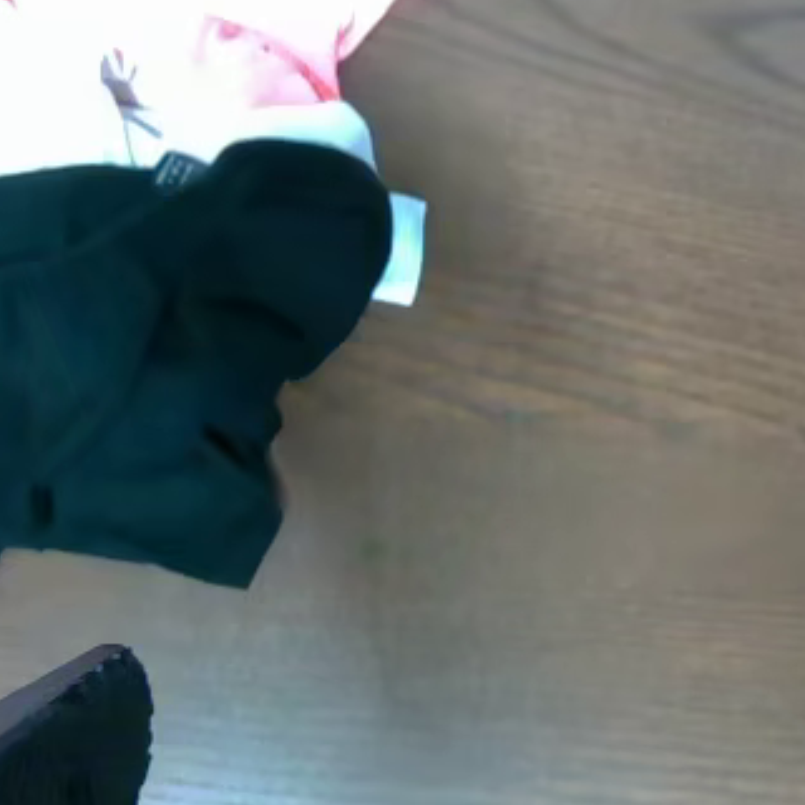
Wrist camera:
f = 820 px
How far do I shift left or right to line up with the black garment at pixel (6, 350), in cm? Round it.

18 to the left

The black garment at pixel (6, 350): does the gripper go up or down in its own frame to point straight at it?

down

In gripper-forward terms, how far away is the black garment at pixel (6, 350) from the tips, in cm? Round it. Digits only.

20

